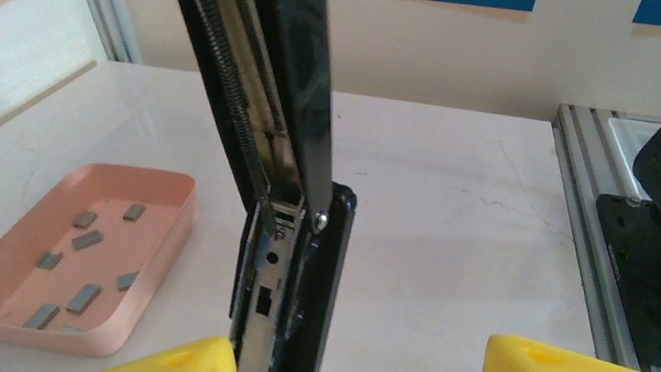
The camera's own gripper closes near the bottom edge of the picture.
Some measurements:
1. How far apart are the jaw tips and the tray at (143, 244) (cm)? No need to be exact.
37
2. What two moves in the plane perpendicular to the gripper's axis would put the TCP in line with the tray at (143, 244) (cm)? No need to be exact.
20 to the left, 15 down
